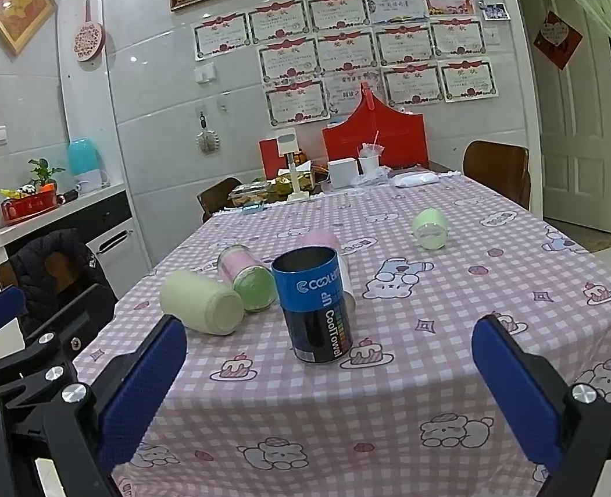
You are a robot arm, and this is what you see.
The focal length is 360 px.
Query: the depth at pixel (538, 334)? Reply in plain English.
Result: The camera sees pixel (538, 334) at a depth of 311 mm.
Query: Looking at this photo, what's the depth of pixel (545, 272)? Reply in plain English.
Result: Judging by eye, pixel (545, 272) is 414 mm from the camera.
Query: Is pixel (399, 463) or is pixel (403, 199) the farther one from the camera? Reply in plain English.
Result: Comparing how far pixel (399, 463) and pixel (403, 199) are from the camera, the farther is pixel (403, 199).
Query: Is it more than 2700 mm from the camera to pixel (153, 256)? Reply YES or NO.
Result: NO
